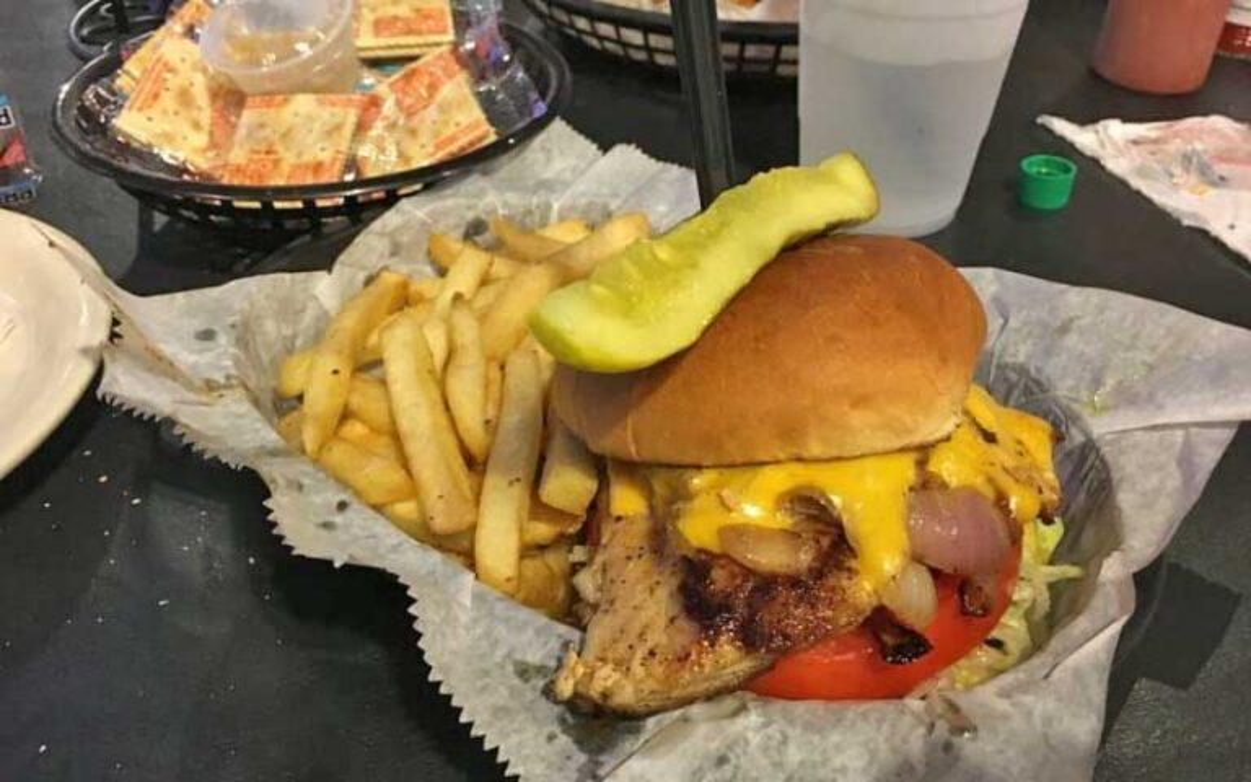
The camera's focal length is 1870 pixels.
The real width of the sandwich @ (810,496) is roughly 5 in.
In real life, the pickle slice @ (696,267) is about 3 in long.
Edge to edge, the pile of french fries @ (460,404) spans 4 in.
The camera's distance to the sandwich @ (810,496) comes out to 18 in.
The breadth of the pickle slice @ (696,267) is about 1 in.
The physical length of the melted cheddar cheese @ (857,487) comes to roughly 4 in.
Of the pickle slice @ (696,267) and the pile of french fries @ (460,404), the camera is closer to the pickle slice.
